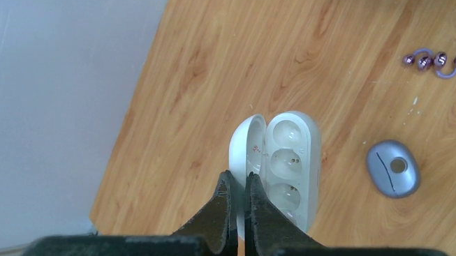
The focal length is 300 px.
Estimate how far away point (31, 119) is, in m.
0.527
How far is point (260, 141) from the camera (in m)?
0.147
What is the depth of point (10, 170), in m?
0.543
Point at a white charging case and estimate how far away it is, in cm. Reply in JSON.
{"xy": [275, 151], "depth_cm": 15.1}
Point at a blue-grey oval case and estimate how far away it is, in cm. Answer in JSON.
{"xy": [392, 167], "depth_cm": 31.5}
